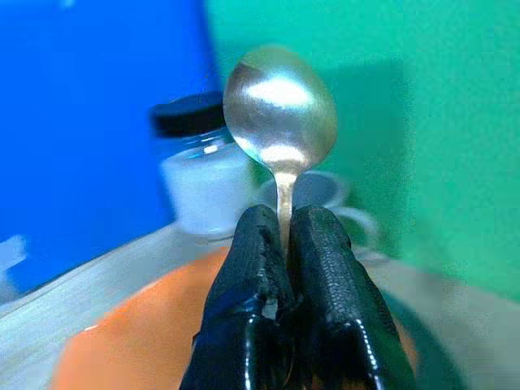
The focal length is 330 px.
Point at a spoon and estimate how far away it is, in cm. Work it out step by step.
Pixel: (280, 117)
Opposite edges: (254, 159), (337, 123)
Size in pixels = √((337 − 254)² + (159 − 123)²) = 90 px
True size ≈ 3.2 cm
Depth = focal length × true size / size in pixels = 330 × 3.2 / 90 = 11.7 cm
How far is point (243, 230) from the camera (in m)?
0.084
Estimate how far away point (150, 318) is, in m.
0.247
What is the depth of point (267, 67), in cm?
11.5
